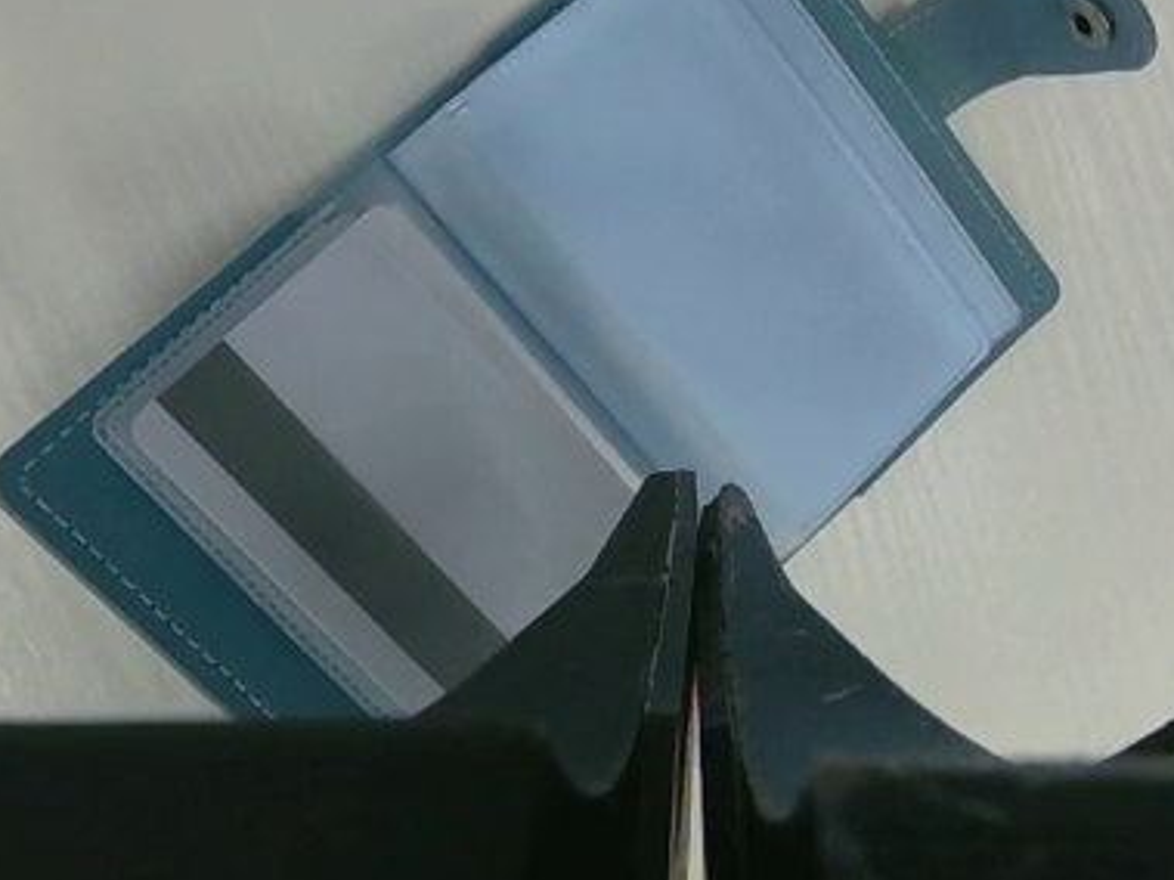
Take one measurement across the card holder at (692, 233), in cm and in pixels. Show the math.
Actual size ≈ 9.8 cm
Opposite edges: (440, 93), (809, 535)
Apparent size = √((809 - 440)² + (535 - 93)²) = 576 px
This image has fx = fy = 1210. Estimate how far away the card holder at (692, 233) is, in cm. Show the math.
Distance = focal length × actual size / apparent size = 1210 × 9.8 / 576 = 20.6 cm
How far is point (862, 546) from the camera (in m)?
0.231
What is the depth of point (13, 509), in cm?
14.8
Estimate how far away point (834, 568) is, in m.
0.230
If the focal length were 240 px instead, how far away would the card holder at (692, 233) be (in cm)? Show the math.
Distance = focal length × actual size / apparent size = 240 × 9.8 / 576 = 4.1 cm
